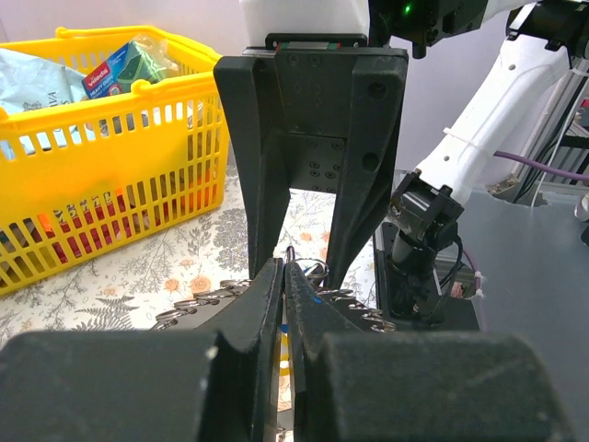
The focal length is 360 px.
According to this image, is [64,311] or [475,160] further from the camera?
[64,311]

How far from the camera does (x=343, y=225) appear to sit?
17.8 centimetres

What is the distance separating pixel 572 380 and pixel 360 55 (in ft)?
1.553

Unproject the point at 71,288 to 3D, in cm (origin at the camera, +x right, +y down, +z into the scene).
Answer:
(-28.9, 8.6, 47.9)

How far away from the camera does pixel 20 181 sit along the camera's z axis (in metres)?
0.390

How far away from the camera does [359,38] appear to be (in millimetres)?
158

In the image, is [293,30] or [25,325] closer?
[293,30]

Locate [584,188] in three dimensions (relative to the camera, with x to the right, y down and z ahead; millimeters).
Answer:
(636, -77, 762)

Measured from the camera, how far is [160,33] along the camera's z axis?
619 mm

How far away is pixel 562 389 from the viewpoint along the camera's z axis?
0.406 meters

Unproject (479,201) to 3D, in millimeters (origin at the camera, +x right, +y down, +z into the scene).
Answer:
(377, -45, 702)

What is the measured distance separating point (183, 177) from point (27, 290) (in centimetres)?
25.5

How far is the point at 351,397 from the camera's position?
0.030 meters

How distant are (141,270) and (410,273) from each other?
1.258 ft

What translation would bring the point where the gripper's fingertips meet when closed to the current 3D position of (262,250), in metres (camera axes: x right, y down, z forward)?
(-0.012, -0.004, 0.048)

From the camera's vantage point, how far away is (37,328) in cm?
42.9

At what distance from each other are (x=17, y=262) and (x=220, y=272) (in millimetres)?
253

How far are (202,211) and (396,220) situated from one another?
0.316m

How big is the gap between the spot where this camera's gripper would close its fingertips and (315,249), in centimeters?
42.3

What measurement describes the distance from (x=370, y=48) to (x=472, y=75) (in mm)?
596

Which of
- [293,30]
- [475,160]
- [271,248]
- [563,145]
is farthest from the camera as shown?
[563,145]

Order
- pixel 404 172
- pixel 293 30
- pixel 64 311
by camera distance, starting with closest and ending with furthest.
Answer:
pixel 293 30 → pixel 64 311 → pixel 404 172

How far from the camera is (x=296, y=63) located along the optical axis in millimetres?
163

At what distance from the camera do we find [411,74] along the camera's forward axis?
65.1 cm

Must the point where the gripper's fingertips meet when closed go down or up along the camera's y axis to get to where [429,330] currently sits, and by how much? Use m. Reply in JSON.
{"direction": "down", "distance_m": 0.118}

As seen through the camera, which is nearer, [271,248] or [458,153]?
[271,248]

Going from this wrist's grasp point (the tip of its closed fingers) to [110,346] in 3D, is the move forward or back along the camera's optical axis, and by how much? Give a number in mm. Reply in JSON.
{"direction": "back", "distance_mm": 117}
